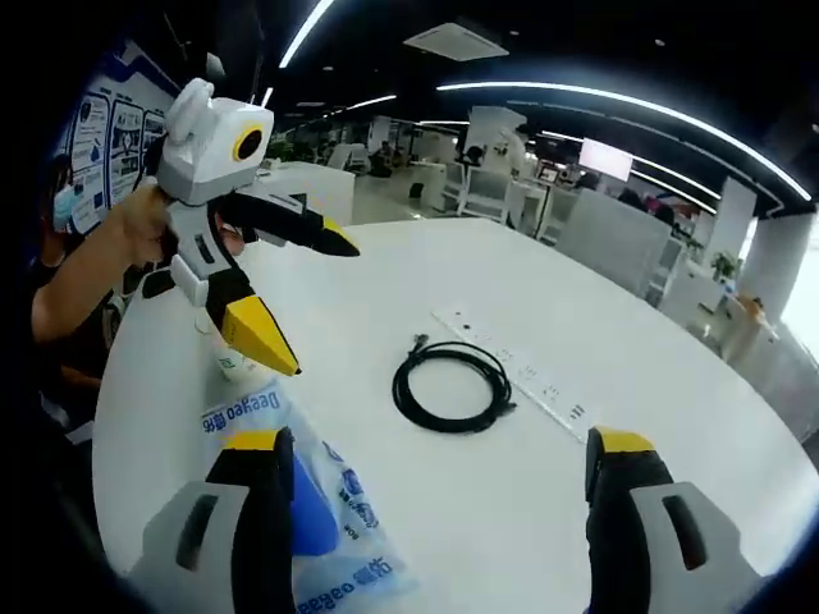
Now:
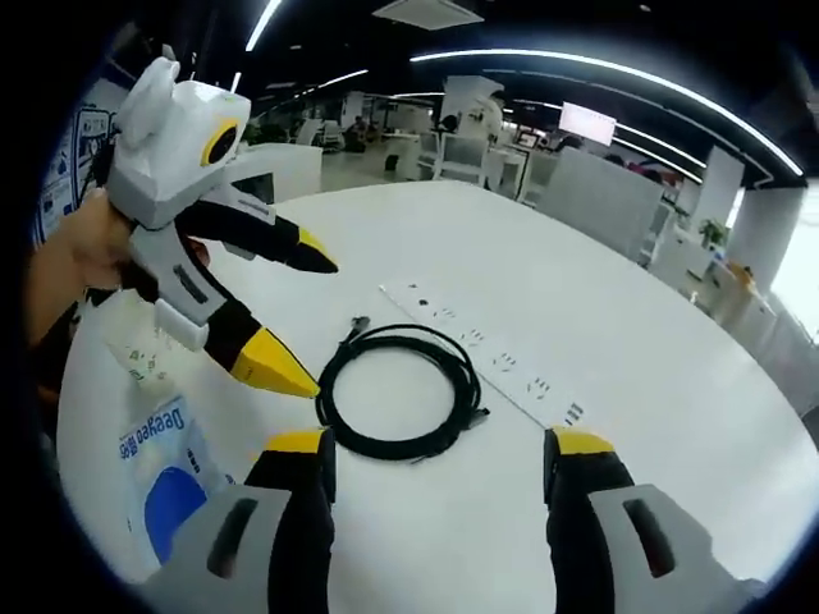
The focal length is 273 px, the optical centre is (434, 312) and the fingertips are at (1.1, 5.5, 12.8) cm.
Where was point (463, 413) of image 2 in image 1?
[499, 405]
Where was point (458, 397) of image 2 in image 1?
[495, 394]
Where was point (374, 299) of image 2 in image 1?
[428, 322]
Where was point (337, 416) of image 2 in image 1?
[412, 401]
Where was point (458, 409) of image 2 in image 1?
[495, 403]
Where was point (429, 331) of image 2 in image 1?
[473, 348]
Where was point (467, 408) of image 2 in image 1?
[501, 402]
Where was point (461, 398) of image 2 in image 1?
[497, 395]
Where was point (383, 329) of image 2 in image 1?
[439, 344]
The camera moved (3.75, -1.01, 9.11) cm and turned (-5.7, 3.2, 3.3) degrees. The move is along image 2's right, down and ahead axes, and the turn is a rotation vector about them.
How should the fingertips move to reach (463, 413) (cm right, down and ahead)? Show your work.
Same point in image 1: (499, 405)
Lens distortion: small
With the camera's turn undone = (499, 405) rotated by (5.7, -3.2, -3.3) degrees = (486, 371)
Parallax in y = 371 - 413 = -42 px
Pixels from centre = 371 - 312 = 59 px
Depth = (focal length * move down - pixels from centre * move ahead) / parallax = (273 * (-1.01) - 59 * 9.11) / (-42) = (-275.73 - 537.49) / (-42) = -813.22 / (-42) = 19.4 cm
Right of the camera ≈ 2.2 cm
Down from the camera ≈ 7.6 cm
From the fingertips = (right, down, depth) - fingertips = (2.2, 7.6, 19.4) - (1.1, 5.5, 12.8) = (1.1, 2.1, 6.6) cm
Would closing now pinch that exact spot? no
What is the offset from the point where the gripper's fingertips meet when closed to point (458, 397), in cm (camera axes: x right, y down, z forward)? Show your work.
Same point in image 1: (495, 394)
Lens distortion: small
With the camera's turn undone = (495, 394) rotated by (5.7, -3.2, -3.3) degrees = (482, 361)
Parallax in y = 361 - 397 = -36 px
Pixels from centre = 361 - 312 = 49 px
Depth = (focal length * move down - pixels from centre * move ahead) / parallax = (273 * (-1.01) - 49 * 9.11) / (-36) = (-275.73 - 446.39) / (-36) = -722.12 / (-36) = 20.1 cm
Right of the camera ≈ 1.9 cm
Down from the camera ≈ 6.5 cm
From the fingertips = (right, down, depth) - fingertips = (1.9, 6.5, 20.1) - (1.1, 5.5, 12.8) = (0.8, 1.0, 7.3) cm
Would closing now pinch that exact spot? no
